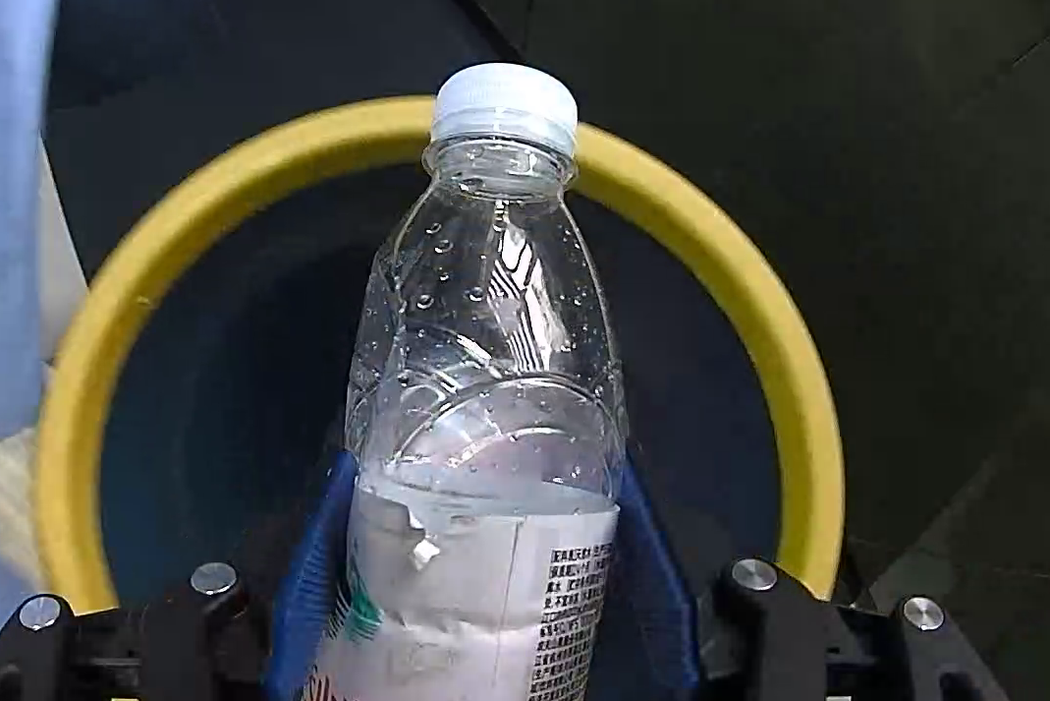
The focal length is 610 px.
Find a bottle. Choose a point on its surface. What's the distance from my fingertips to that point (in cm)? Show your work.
Where the fingertips would meet: pixel (477, 481), depth ≈ 12.9 cm
Bottle: pixel (486, 409), depth ≈ 9.8 cm
Ahead = object depth - fingertip depth = 9.8 - 12.9 = -3.1 cm
Right of the fingertips ≈ 0.1 cm
Down from the fingertips ≈ -2.1 cm
Straight-line distance = √(ahead² + right² + down²) = √((-3.1)² + 0.1² + (-2.1)²) = 3.7 cm
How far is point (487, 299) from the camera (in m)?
0.107
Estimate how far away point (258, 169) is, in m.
0.163
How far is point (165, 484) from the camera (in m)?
0.191
